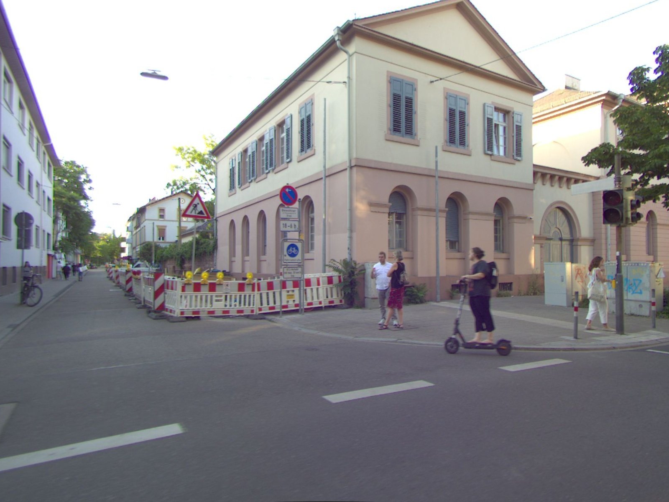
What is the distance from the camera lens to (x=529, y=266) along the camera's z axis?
704 inches

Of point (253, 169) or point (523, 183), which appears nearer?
point (523, 183)

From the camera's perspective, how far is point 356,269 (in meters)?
13.3

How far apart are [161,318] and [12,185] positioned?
17.0m

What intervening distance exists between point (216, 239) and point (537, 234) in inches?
744

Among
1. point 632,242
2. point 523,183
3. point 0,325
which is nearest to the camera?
point 0,325

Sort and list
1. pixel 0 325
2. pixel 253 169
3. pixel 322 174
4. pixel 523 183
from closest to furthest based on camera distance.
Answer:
pixel 0 325 < pixel 322 174 < pixel 523 183 < pixel 253 169

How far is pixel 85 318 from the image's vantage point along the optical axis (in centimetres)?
1050

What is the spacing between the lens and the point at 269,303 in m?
12.0

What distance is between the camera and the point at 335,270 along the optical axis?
43.1 ft

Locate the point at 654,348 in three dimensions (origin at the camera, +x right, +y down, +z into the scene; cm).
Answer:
(564, 166, 734)

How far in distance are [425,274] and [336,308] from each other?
4177 mm

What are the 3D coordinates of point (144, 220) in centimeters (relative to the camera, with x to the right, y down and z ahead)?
(-3158, -488, 6766)

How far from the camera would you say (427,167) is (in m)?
14.8

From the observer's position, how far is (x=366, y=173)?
533 inches

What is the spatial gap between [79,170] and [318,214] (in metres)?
56.3

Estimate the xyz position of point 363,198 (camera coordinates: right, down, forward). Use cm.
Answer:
(92, -163, 1344)

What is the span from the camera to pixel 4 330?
879 cm

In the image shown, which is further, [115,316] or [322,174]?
[322,174]

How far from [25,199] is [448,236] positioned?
82.9 feet

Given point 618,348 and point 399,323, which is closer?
point 618,348

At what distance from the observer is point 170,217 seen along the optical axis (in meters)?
69.6

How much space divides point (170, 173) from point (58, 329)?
98.7ft
